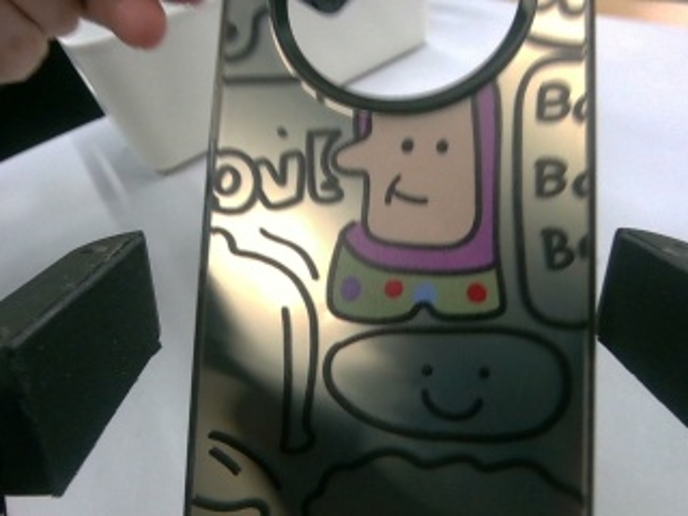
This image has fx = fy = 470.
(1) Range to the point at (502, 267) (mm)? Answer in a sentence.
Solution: The distance between the lens and the point at (502, 267) is 86 mm.
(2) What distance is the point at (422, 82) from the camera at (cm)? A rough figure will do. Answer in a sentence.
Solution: The camera sees the point at (422, 82) at a depth of 36 cm.
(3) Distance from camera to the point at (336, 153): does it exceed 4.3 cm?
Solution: Yes
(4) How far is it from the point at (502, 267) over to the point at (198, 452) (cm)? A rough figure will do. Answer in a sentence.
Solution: Measured in 3D, the distance from the point at (502, 267) to the point at (198, 452) is 7 cm.
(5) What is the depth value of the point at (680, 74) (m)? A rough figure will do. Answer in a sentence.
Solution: The point at (680, 74) is at a depth of 0.31 m.
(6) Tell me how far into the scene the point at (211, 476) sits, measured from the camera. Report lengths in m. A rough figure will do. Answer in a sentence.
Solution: Seen from the camera, the point at (211, 476) lies at a depth of 0.09 m.
